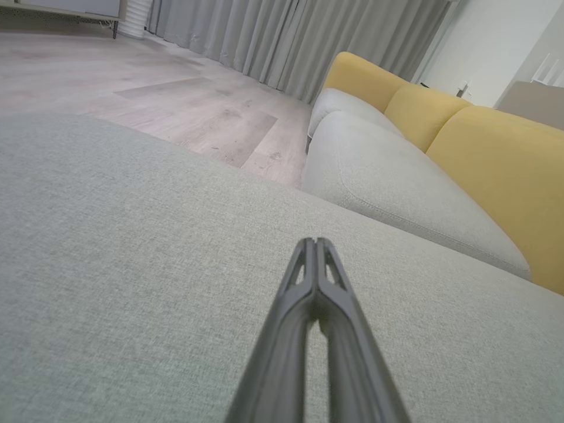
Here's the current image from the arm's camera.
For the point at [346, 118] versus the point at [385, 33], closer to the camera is the point at [346, 118].
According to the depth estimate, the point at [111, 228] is 0.2 metres from the camera.
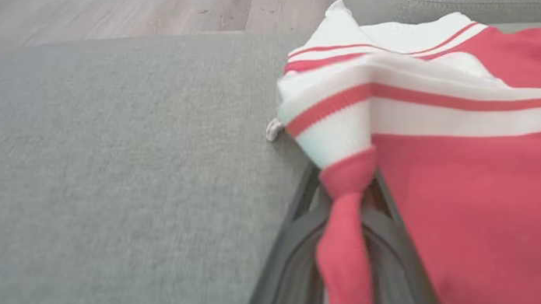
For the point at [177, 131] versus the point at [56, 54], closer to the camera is the point at [177, 131].
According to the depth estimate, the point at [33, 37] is 1.2 metres from the camera.
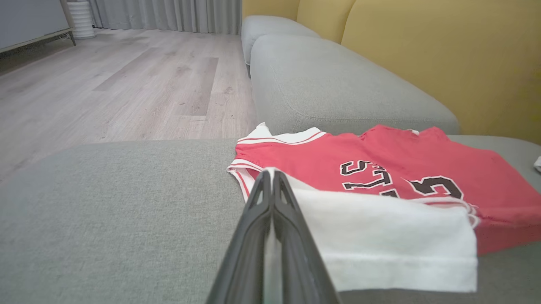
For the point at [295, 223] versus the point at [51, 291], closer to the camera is the point at [295, 223].
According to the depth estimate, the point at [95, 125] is 1.0 metres from the camera.
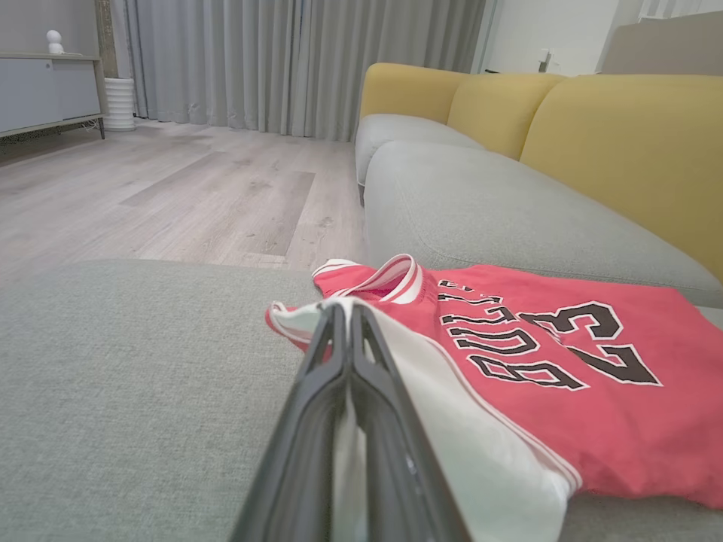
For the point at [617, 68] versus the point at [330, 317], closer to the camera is the point at [330, 317].
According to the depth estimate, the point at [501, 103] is 1.7 metres from the camera.
